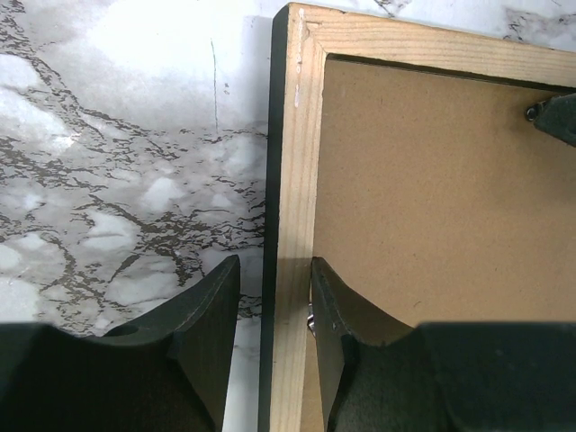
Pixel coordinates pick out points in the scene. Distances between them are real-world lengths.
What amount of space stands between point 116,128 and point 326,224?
8.9 cm

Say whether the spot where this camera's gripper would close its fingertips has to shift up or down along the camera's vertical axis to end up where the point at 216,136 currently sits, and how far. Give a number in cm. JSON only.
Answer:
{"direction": "up", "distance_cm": 5.2}

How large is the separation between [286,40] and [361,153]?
0.05m

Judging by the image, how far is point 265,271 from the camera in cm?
15.3

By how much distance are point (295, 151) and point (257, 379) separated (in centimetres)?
11.0

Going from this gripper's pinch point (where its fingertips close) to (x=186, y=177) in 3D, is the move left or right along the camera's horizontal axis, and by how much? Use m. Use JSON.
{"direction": "left", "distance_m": 0.034}

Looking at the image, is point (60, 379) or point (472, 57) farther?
point (472, 57)

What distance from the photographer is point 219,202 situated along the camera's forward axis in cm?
14.5

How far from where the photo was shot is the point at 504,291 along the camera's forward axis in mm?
195

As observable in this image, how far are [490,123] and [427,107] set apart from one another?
3.8 cm

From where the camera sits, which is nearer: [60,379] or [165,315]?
[60,379]

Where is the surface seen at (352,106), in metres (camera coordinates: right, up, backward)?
(0.025, 0.046, -0.143)

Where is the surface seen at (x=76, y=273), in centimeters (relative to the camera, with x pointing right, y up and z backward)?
(-8.2, -2.0, -13.3)

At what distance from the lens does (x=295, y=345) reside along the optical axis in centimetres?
14.8

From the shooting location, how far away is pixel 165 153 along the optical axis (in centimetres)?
13.4

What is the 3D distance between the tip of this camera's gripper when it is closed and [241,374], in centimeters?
5.9

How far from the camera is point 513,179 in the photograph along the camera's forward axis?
0.587ft

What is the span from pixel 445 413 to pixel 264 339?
0.442 feet

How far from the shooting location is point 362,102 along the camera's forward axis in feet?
0.47

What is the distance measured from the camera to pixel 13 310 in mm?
129

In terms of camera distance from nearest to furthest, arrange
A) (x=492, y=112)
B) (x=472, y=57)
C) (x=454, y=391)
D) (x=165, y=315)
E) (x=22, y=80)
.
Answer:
(x=454, y=391)
(x=165, y=315)
(x=22, y=80)
(x=472, y=57)
(x=492, y=112)

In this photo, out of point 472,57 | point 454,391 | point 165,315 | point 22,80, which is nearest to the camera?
point 454,391

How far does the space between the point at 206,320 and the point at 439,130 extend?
13.0 centimetres

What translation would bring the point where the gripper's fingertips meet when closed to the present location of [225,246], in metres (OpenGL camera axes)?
(-0.021, 0.008, 0.000)

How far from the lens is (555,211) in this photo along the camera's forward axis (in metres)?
0.19

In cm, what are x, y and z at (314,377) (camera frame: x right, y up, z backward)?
(1.2, -7.8, -17.4)
